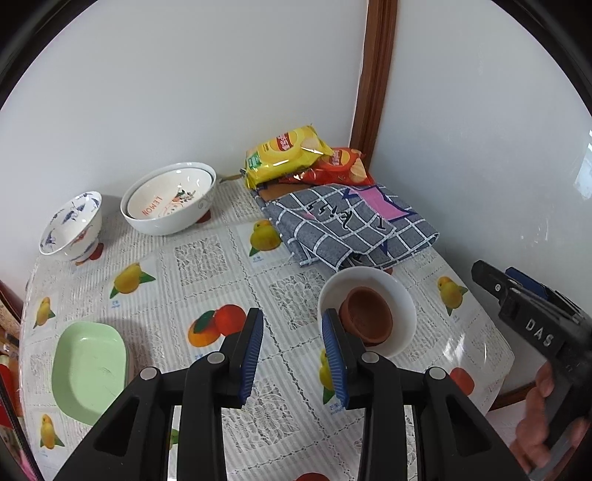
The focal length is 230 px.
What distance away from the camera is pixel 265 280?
326 mm

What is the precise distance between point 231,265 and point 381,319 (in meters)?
0.226

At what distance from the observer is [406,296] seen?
0.842 ft

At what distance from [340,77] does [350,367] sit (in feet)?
2.097

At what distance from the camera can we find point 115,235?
0.365 m

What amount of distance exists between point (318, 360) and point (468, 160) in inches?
19.29

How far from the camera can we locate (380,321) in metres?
0.257

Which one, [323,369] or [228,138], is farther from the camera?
[228,138]

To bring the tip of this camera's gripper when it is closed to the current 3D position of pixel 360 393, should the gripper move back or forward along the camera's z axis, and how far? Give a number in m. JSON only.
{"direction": "back", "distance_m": 0.066}

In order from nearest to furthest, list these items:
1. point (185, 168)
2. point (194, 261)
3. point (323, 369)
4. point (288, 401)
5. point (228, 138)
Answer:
point (288, 401) < point (323, 369) < point (194, 261) < point (185, 168) < point (228, 138)

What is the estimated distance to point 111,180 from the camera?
0.367 meters

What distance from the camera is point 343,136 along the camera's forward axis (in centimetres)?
59.4

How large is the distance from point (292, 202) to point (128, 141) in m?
0.375

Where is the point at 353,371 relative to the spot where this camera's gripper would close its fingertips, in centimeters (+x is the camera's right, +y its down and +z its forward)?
(2.2, 0.5, -6.0)

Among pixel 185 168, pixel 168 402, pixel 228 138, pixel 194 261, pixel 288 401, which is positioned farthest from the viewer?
pixel 228 138

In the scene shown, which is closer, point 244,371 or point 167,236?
point 244,371

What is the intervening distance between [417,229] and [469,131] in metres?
0.266

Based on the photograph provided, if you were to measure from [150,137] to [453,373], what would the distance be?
2.254 feet

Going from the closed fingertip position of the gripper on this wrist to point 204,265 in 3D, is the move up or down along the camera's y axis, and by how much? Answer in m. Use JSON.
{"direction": "up", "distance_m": 0.023}

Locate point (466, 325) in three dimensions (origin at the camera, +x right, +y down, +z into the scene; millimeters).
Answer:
(288, 113, 285)

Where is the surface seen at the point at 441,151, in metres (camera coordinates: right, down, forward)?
(0.345, -0.244, 0.402)

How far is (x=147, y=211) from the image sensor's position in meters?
0.387

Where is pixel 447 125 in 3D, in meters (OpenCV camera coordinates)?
(0.345, -0.293, 0.356)

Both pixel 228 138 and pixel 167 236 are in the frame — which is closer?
pixel 167 236

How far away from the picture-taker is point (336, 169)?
0.443 metres

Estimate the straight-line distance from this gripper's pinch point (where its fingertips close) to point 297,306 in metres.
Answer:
0.175

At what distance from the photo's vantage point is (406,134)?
47.0cm
